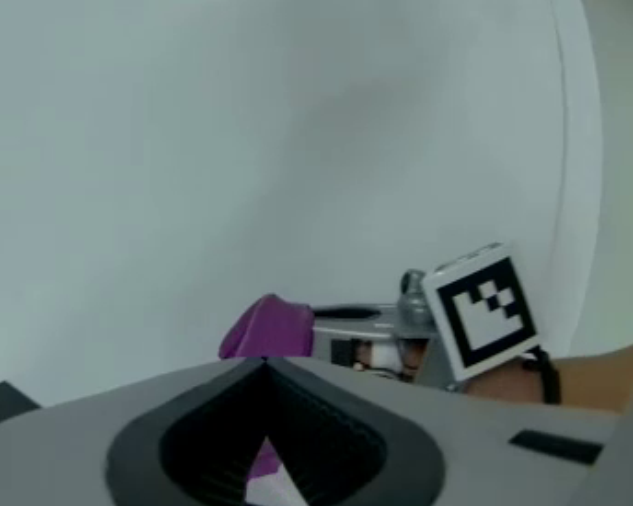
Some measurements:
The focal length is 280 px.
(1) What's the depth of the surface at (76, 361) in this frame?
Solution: About 33.0 centimetres
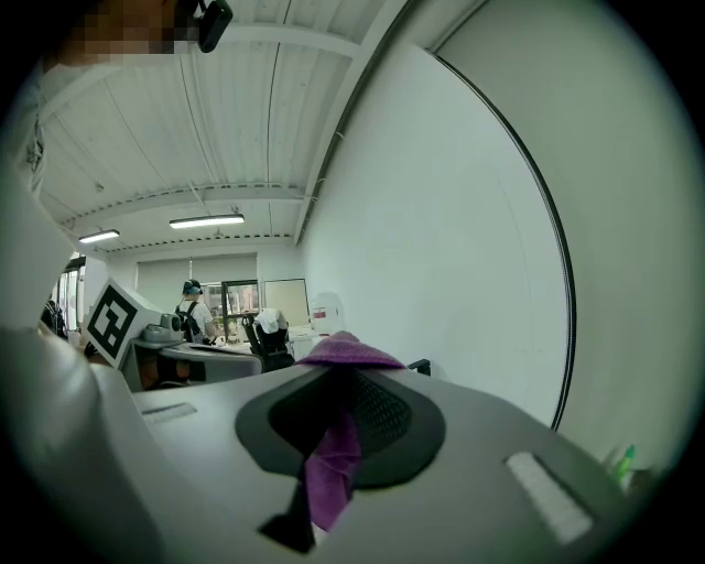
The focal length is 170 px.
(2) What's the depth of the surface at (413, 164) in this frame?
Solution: About 63.3 centimetres
